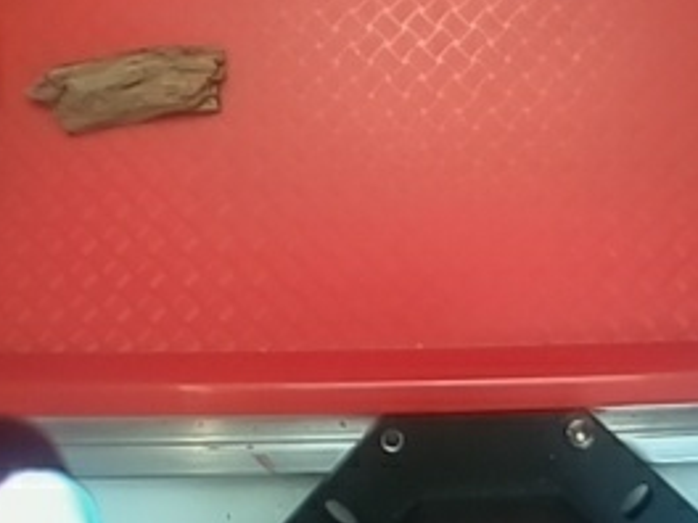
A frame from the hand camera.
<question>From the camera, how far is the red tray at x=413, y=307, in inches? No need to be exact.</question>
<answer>11 in</answer>
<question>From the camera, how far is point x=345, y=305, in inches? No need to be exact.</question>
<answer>11 in</answer>
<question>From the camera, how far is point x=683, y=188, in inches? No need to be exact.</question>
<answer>11 in</answer>
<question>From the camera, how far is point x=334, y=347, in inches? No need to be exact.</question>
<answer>11 in</answer>
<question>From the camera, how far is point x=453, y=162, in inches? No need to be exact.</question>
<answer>11 in</answer>
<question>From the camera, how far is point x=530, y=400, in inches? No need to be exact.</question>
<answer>11 in</answer>
